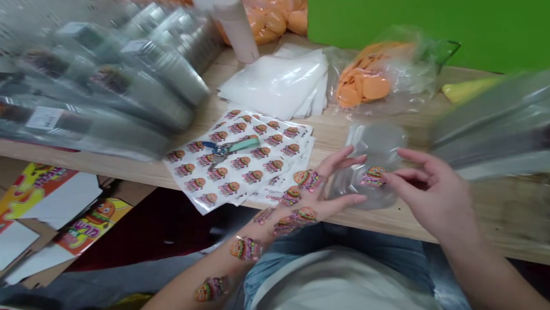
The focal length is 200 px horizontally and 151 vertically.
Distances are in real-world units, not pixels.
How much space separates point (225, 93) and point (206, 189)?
0.297 meters

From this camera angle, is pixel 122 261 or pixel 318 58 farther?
pixel 122 261

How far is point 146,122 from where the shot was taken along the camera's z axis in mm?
397

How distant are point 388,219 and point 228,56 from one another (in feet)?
2.095

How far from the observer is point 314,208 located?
23.8cm

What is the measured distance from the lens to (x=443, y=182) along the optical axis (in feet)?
0.608

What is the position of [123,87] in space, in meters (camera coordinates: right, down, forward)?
(-0.225, -0.136, 0.348)

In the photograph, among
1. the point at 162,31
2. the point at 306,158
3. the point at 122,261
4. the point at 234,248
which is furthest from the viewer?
the point at 122,261

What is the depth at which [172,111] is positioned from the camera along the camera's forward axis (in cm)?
43.1

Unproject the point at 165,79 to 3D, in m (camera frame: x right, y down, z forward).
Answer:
(-0.190, -0.178, 0.399)

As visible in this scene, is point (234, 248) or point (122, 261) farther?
point (122, 261)

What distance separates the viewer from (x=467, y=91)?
38.1 cm

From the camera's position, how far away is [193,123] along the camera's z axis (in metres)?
0.481

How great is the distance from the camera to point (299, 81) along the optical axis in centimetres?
46.1

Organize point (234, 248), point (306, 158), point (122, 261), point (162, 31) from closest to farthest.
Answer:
point (234, 248) → point (306, 158) → point (162, 31) → point (122, 261)

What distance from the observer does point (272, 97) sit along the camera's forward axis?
47.1 cm

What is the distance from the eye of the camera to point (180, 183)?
418 millimetres

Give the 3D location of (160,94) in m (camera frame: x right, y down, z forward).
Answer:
(-0.198, -0.143, 0.400)

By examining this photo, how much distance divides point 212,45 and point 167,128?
316mm

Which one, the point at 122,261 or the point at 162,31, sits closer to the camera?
the point at 162,31

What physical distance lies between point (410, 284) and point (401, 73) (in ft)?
1.678

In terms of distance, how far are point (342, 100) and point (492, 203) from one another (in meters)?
0.399

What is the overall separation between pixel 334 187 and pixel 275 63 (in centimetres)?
43.2
